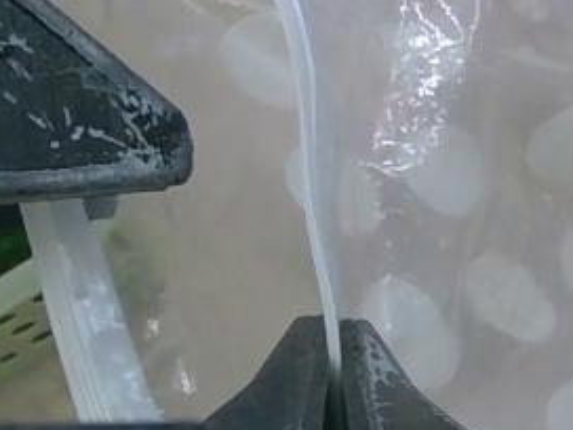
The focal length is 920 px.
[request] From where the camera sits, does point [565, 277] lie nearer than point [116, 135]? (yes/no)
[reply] no
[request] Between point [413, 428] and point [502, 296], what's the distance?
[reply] 6.3 inches
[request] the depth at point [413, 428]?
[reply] 3.8 inches
